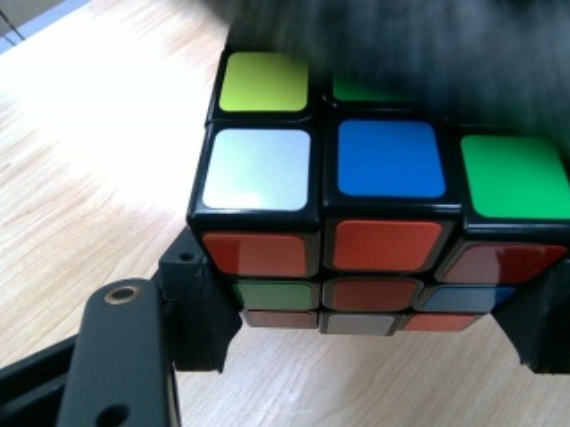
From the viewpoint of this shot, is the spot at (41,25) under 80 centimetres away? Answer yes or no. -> no
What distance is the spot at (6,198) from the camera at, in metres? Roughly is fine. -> 0.28 metres
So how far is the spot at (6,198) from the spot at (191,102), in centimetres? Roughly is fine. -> 14 centimetres
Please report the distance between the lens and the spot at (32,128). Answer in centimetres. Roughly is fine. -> 32 centimetres
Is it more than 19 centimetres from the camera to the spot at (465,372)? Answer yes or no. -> no
